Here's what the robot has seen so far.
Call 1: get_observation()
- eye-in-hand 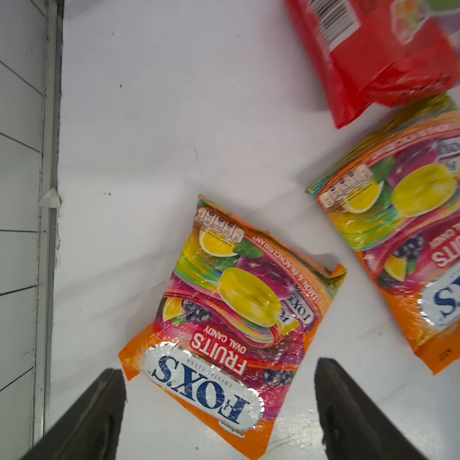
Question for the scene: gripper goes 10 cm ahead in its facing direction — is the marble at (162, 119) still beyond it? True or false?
true
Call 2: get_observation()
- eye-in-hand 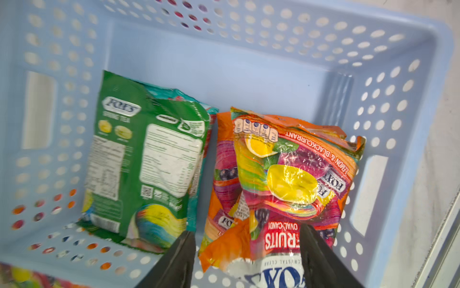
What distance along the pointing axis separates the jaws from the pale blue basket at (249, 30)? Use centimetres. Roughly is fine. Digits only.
12
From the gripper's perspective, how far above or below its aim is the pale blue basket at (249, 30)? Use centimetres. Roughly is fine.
11 up
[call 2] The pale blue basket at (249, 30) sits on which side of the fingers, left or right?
right
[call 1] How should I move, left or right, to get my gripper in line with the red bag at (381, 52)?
right
